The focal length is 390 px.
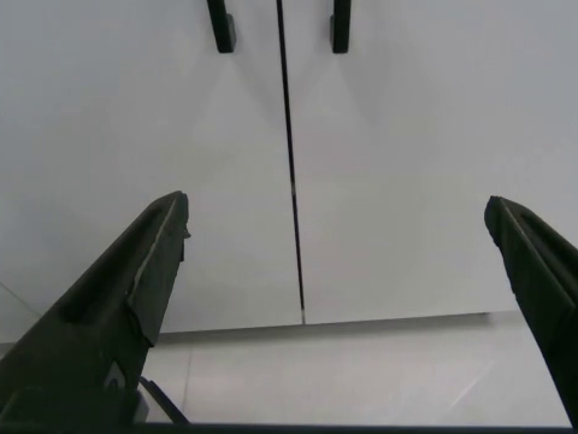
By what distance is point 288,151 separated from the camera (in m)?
0.33

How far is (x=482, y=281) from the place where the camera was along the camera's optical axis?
1.511 feet

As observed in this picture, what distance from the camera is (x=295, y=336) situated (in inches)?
24.05

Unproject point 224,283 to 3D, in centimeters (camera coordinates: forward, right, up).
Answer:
(48.0, -7.7, -8.1)

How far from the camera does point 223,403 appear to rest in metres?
0.56

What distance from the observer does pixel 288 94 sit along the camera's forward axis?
0.961ft

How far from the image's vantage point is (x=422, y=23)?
25.0 centimetres

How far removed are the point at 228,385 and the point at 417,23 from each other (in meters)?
0.52

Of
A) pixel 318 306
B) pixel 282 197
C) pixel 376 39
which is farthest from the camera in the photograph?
pixel 318 306

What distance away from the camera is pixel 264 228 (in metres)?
0.40

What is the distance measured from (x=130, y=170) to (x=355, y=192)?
0.20 meters

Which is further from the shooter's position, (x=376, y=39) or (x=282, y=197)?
(x=282, y=197)

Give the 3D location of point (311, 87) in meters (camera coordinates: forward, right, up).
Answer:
(0.285, 0.017, 0.094)

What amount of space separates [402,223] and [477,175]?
84 mm

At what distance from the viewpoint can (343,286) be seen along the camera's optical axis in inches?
18.73

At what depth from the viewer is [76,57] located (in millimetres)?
286

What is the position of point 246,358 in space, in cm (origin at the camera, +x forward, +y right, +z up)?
(59.0, -6.3, -21.1)

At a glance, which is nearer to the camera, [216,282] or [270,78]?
[270,78]

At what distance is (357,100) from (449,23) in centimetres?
7.9

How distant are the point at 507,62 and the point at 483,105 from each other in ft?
0.12

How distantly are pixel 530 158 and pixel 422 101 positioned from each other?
0.12 meters

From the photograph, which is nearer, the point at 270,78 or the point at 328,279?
the point at 270,78

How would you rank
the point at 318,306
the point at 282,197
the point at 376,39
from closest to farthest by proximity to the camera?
the point at 376,39 → the point at 282,197 → the point at 318,306
